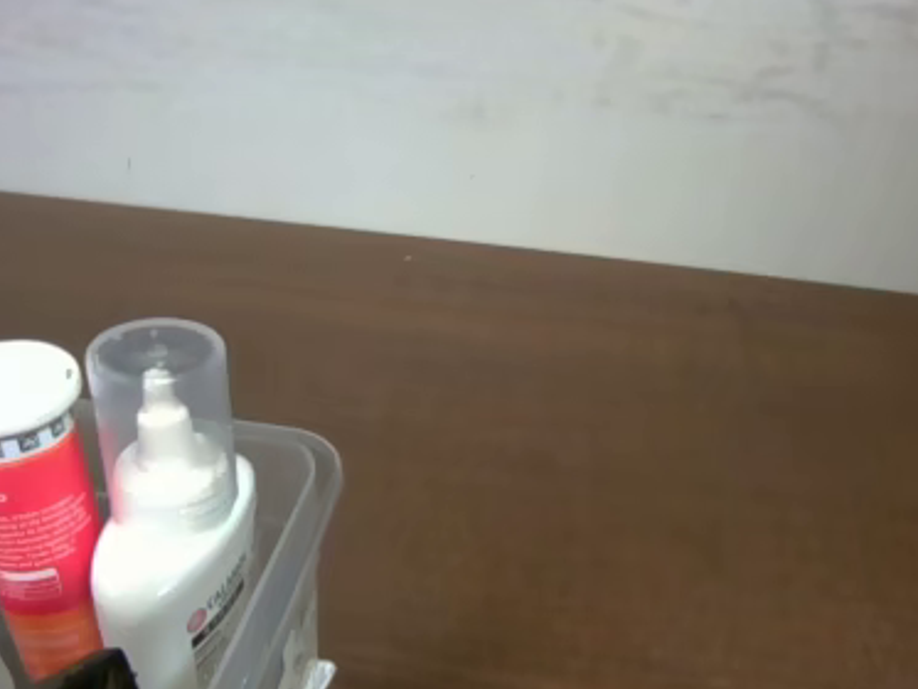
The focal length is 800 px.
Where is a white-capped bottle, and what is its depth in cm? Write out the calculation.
Position in the image: (173, 552)
Opposite edges: (94, 556), (251, 554)
Apparent span = sqrt((251 - 94)^2 + (556 - 554)^2) = 157 px
True span: about 3.8 cm
Depth = focal length * true span / apparent span = 800 * 3.8 / 157 = 19.4 cm
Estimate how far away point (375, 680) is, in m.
0.288
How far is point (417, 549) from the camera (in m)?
0.345
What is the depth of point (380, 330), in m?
0.500
